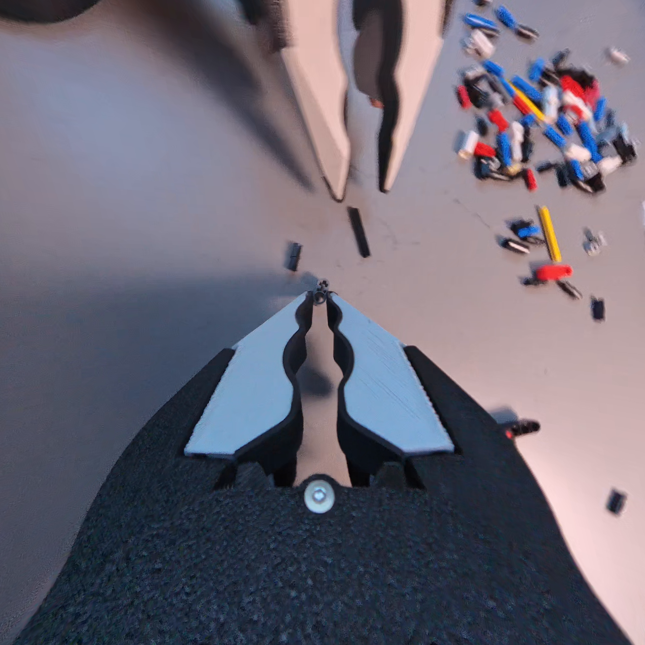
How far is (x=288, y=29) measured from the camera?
0.101 meters

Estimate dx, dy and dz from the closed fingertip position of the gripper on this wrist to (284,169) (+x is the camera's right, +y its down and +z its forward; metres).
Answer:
(-0.023, -0.079, 0.012)

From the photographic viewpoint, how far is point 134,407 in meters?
0.135

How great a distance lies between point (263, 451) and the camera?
0.066 m

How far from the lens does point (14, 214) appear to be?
5.27 inches

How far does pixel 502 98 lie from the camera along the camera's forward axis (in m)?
0.202

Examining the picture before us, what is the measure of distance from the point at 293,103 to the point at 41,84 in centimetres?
13.4

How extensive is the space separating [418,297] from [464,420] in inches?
4.43

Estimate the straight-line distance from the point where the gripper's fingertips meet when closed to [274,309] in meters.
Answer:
0.028

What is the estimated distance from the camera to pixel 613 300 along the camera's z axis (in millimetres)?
204

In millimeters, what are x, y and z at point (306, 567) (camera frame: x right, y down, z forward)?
(-3, 39, 43)

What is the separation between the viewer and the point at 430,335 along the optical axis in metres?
0.171

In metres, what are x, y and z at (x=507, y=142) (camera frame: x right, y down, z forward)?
(0.131, -0.128, 0.192)

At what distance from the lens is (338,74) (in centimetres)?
11.3

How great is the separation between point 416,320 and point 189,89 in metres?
0.193

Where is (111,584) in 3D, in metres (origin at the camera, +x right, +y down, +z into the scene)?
(-0.032, 0.040, 0.041)

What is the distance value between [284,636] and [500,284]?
8.17 inches

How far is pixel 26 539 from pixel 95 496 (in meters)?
0.030

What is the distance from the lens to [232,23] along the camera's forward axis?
6.61 inches

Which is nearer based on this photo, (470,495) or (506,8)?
(470,495)

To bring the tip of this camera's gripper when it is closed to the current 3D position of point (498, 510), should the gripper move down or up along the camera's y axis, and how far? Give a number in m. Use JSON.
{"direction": "down", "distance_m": 0.052}

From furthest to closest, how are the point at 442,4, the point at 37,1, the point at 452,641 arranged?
the point at 37,1, the point at 442,4, the point at 452,641

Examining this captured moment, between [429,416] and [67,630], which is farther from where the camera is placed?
[429,416]

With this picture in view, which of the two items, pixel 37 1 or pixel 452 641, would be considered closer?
pixel 452 641

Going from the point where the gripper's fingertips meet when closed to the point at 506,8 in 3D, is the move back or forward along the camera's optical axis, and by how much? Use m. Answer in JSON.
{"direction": "forward", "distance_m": 0.061}

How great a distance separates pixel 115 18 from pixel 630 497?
443 millimetres

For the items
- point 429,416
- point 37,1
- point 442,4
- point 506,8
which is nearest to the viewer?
point 429,416
